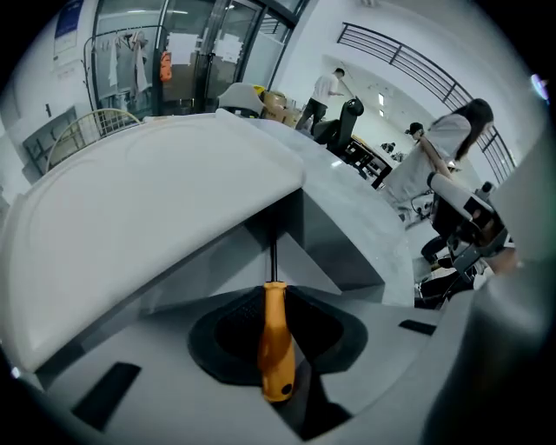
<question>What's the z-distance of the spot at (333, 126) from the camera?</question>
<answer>111.1 centimetres or so.</answer>
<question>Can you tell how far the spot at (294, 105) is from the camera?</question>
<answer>Its depth is about 253.7 centimetres.</answer>
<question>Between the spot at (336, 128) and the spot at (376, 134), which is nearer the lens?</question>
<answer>The spot at (336, 128), by the look of it.</answer>
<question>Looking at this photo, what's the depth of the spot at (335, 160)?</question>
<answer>Maybe 37.4 centimetres.</answer>
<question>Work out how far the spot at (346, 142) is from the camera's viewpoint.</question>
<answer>Approximately 123.8 centimetres.</answer>
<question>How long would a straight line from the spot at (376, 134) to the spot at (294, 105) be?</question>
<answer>Close to 536.2 centimetres.</answer>
